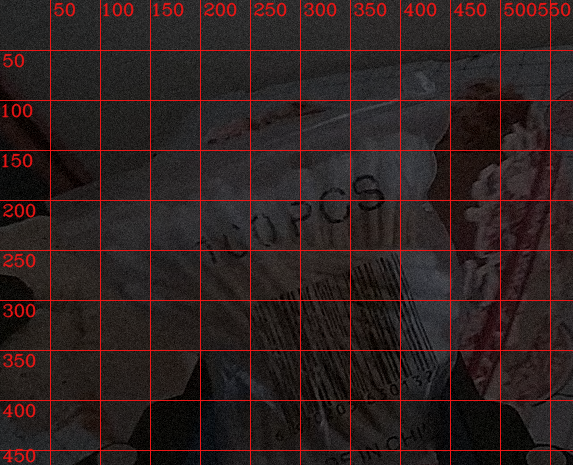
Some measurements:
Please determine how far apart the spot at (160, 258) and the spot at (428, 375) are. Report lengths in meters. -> Roughly 0.056 m in a straight line.
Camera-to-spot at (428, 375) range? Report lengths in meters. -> It's roughly 0.101 m from the lens.
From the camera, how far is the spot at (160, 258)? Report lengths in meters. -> About 0.099 m from the camera.
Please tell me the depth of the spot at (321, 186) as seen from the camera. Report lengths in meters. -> I'd say 0.100 m.
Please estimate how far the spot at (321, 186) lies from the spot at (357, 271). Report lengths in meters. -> Best guess: 0.017 m.
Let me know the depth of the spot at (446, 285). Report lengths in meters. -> It's about 0.103 m away.
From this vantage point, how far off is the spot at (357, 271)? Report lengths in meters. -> I'd estimate 0.100 m.
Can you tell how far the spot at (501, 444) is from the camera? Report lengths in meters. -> The depth is 0.081 m.
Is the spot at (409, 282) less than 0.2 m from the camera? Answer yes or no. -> yes
